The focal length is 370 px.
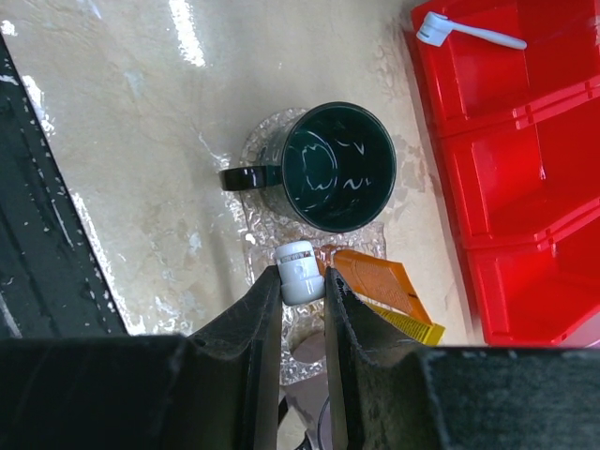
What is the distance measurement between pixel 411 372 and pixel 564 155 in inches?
19.64

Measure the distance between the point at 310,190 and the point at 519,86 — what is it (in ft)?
0.97

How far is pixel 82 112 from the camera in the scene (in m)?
0.26

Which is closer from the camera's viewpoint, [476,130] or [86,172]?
[86,172]

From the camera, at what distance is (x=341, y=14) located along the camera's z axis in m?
0.33

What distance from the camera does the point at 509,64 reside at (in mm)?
416

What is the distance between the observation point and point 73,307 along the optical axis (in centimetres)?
27.2

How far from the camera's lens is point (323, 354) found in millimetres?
278

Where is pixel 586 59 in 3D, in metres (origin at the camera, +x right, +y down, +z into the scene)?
(0.283, -0.174, 0.370)

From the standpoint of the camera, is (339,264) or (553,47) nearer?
(339,264)

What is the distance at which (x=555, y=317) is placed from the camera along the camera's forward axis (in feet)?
1.35

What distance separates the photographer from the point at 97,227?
0.28 m

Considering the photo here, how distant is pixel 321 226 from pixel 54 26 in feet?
0.76

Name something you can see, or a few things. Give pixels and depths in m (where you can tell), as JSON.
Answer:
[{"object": "yellow tube", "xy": [408, 324]}, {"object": "clear tray", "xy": [255, 141]}, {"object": "orange tube", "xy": [370, 277], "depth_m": 0.232}, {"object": "dark mug", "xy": [337, 167], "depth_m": 0.326}]

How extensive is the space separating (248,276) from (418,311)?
0.16m

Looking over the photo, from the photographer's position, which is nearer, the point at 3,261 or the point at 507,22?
the point at 3,261

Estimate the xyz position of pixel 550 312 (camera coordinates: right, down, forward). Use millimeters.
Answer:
(281, 95, 421)

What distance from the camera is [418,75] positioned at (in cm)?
37.3
